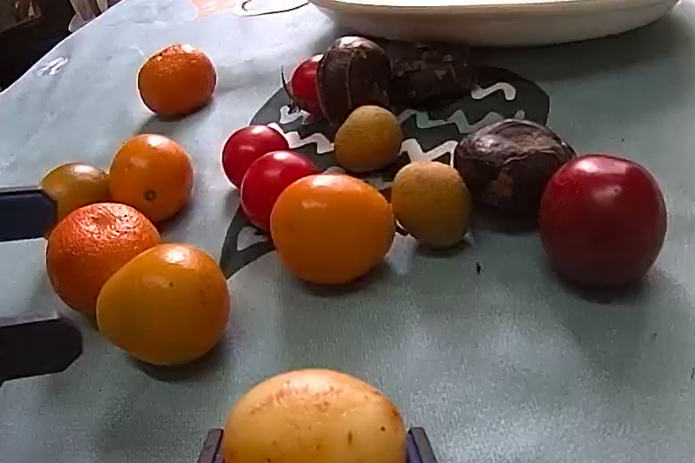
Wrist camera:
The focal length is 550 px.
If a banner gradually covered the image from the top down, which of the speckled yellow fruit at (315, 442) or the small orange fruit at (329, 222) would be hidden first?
The small orange fruit.

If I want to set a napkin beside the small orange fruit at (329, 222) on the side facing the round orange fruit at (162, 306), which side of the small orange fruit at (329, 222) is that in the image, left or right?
Left.

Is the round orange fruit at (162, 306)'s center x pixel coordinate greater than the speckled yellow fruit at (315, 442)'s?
No.

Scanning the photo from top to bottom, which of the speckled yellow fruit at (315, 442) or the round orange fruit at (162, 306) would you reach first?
The round orange fruit.

